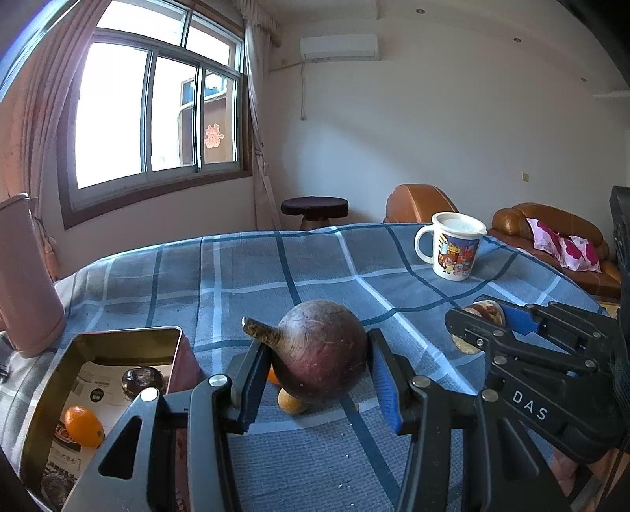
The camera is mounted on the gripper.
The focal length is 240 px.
> Is the dark fruit at <318, 344> small enough across to fit a 2 centimetres opening? Write 1 for yes and 0 for no.
0
> depth from camera for the dark fruit at <318, 344>
Approx. 9.6 centimetres
